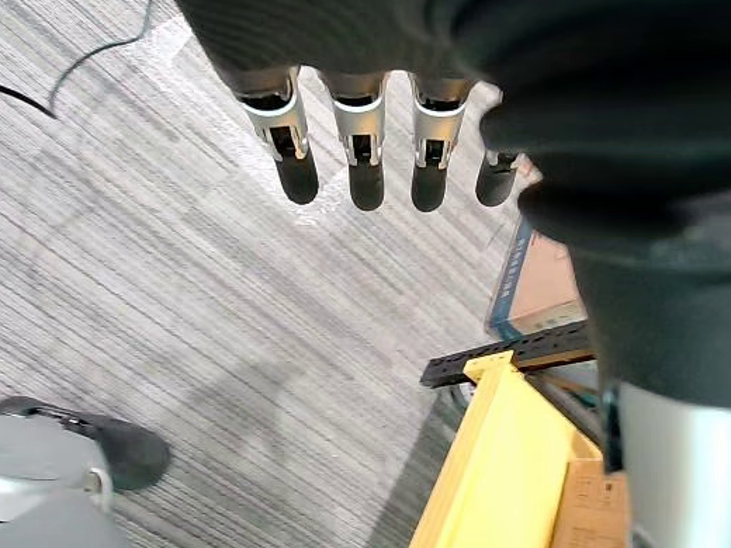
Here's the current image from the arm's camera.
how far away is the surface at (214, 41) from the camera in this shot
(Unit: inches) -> 3.2 inches
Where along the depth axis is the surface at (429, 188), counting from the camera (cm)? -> 17.9 centimetres
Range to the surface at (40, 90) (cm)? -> 60.3 centimetres
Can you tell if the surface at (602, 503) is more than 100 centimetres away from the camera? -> no
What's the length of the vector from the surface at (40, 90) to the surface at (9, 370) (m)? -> 0.360 metres
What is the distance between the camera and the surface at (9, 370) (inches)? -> 20.3 inches
